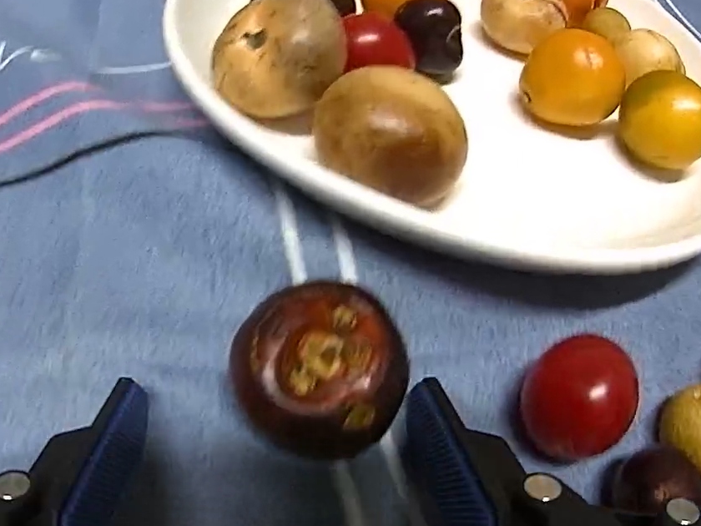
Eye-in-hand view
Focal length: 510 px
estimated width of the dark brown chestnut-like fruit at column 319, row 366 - 4 centimeters
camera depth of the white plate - 15 centimeters
